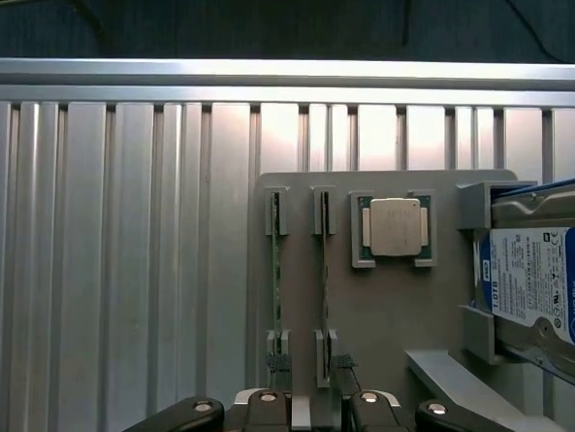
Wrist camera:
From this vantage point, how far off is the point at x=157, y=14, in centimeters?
About 118.4 centimeters
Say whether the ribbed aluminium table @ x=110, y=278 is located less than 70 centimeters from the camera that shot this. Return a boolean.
True
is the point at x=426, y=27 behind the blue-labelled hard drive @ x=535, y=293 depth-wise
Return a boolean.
True
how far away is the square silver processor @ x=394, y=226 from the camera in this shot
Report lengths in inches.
About 11.2 inches
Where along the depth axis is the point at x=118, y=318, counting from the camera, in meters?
About 0.303 meters
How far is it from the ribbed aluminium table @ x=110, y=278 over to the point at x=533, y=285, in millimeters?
About 299 millimeters
